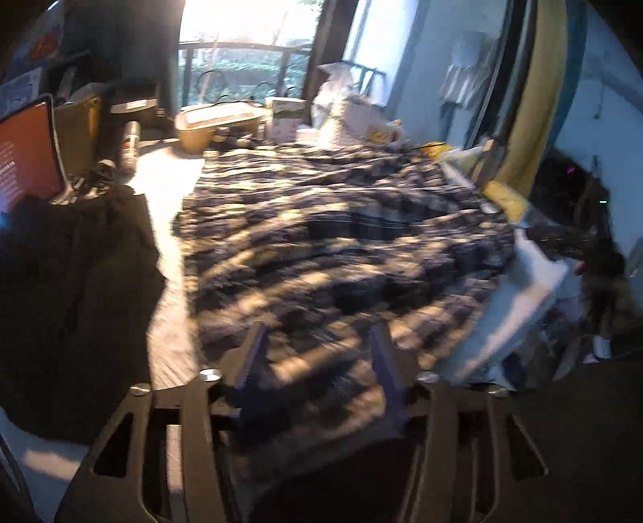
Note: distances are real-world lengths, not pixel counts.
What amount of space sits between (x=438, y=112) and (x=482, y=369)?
231.8cm

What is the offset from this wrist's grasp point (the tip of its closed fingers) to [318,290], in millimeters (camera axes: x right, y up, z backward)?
(0, 17, -46)

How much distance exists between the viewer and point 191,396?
0.208ft

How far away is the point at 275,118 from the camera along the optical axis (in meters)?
0.403

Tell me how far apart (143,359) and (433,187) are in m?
0.445

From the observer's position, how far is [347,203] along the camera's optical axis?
247mm

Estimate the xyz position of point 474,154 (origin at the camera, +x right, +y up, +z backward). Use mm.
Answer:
(397, 285, -494)

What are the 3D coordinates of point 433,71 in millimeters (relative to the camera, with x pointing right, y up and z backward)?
(1041, 1767, -1543)

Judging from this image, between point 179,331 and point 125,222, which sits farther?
point 125,222

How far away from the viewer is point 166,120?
0.336m

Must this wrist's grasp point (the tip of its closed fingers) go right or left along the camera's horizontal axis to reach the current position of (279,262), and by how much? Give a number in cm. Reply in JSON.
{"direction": "left", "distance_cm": 3.0}

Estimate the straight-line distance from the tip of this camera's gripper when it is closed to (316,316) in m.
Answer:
0.034

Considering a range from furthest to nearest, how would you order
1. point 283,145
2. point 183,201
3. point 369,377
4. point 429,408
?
point 283,145, point 183,201, point 369,377, point 429,408

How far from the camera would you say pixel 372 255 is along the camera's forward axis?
224mm

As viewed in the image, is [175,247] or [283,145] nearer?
[175,247]

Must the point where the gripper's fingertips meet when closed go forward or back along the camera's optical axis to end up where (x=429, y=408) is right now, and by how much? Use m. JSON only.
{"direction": "back", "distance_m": 0.069}

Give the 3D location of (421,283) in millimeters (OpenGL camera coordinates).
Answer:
(91, -16, -207)

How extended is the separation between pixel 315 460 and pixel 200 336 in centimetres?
9.9

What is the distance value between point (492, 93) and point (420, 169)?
85.4 centimetres

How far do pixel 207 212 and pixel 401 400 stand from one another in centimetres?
22.6

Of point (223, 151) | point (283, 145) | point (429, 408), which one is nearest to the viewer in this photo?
point (429, 408)

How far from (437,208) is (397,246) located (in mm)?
149

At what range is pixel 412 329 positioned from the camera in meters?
0.179

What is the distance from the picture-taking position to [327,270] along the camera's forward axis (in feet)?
0.631

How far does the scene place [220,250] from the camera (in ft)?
0.634

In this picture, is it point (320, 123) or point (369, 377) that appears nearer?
point (369, 377)

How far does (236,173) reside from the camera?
1.046 ft
